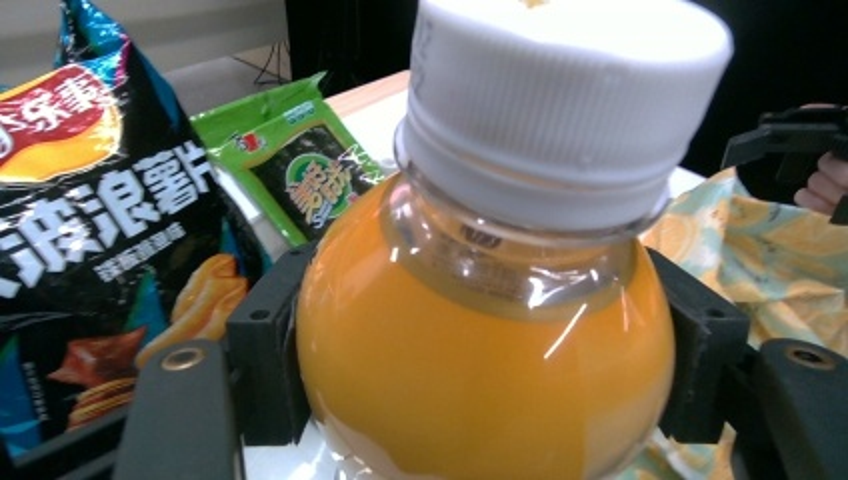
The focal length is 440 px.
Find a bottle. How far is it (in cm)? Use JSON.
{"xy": [487, 335], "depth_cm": 5.7}
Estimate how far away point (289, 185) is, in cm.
29.5
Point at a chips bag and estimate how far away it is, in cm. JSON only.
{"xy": [131, 265], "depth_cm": 15.7}
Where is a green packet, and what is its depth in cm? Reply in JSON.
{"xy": [279, 139], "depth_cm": 30.1}
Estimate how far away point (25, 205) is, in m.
0.137
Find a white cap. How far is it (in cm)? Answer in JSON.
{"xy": [563, 87], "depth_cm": 4.3}
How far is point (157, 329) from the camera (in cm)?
16.3
